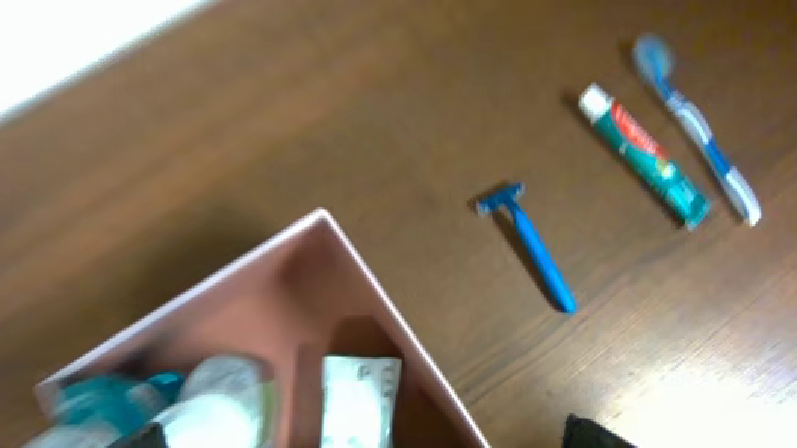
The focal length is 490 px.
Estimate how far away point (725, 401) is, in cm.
39.1
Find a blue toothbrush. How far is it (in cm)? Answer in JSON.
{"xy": [651, 52], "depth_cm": 43.9}
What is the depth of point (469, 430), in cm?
29.8
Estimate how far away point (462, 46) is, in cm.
44.0
